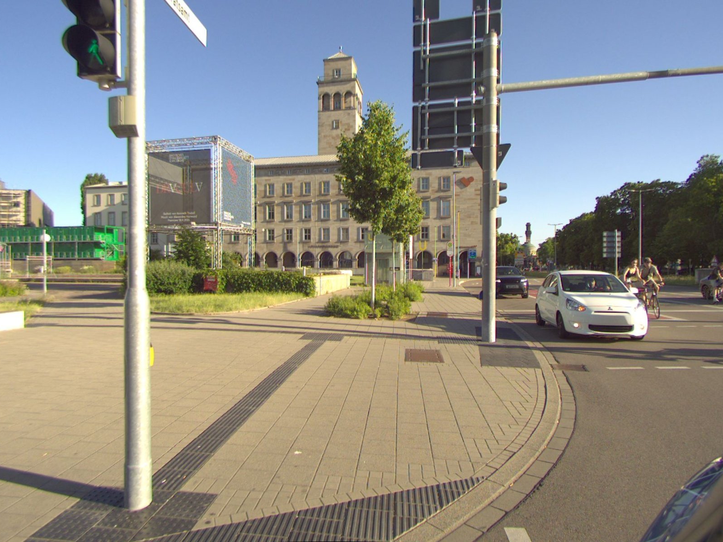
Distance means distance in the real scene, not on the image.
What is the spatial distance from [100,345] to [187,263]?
19.1 meters

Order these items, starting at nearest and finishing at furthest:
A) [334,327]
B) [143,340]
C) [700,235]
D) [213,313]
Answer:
[143,340]
[334,327]
[213,313]
[700,235]

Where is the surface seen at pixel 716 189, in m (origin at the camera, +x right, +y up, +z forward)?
(53.57, 11.87, 71.05)

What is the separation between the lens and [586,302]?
32.1 feet

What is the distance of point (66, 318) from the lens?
40.7 feet

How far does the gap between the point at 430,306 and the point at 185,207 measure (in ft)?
54.3

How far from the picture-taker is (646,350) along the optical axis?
8.30 m

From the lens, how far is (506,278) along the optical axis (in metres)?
23.7

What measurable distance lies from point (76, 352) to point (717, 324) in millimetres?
14354

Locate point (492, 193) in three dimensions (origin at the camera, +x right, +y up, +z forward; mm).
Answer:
(2671, 1532, 9380)

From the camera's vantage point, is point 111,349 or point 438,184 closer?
point 111,349

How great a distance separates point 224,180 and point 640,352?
2307cm

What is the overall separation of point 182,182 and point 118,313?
1416 cm

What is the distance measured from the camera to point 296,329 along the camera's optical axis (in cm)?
1023

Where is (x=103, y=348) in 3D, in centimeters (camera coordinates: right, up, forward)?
(-456, -132, 770)

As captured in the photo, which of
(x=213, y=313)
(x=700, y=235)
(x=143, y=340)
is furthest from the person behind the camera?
(x=700, y=235)

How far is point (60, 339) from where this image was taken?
864 centimetres

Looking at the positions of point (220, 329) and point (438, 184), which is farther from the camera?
point (438, 184)

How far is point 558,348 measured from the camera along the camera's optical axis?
867 centimetres

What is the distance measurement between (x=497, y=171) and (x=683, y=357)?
15.0 feet

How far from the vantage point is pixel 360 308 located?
13.0 metres

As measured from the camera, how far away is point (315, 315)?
42.8ft
